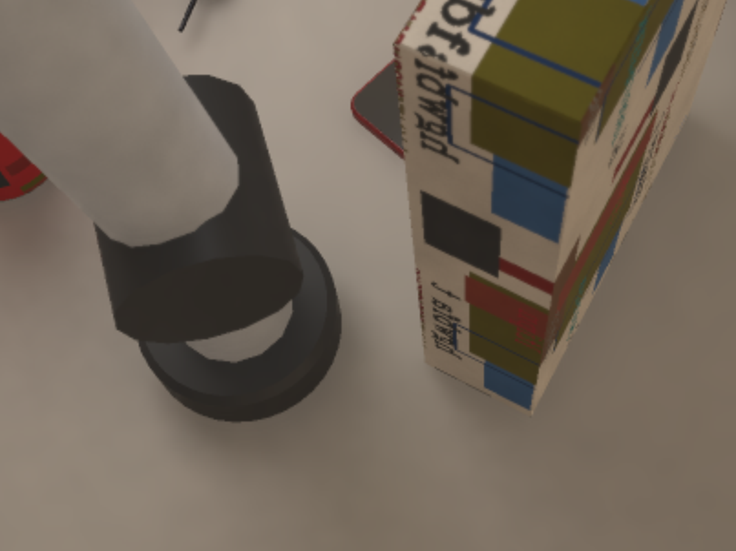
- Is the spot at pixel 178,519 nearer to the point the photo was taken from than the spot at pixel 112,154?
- no
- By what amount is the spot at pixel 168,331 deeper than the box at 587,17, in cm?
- 15.1 cm
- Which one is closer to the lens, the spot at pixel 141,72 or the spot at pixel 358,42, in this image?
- the spot at pixel 141,72
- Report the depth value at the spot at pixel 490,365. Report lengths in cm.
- 55.2 cm
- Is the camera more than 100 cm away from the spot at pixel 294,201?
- no
